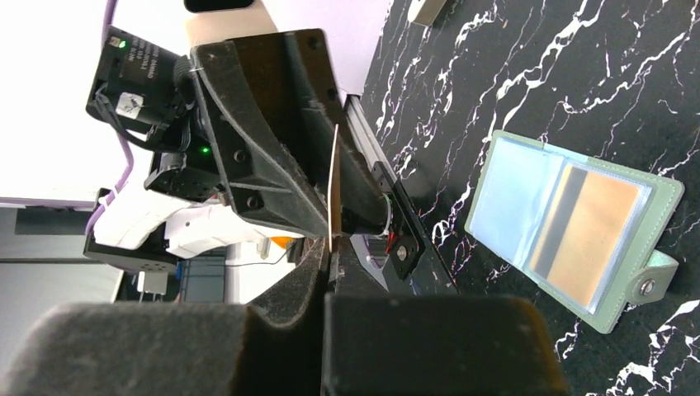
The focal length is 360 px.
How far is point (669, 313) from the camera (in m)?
0.199
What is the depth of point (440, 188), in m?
0.421
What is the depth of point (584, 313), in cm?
23.8
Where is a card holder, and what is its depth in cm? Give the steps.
Pixel: (569, 212)
Opposite edges: (556, 298), (596, 159)
Size in pixels = sqrt((596 - 556)^2 + (298 - 159)^2) = 145 px
Real size: about 10.3 cm
Distance from the camera = focal length * real size / size in pixels = 360 * 10.3 / 145 = 25.6 cm
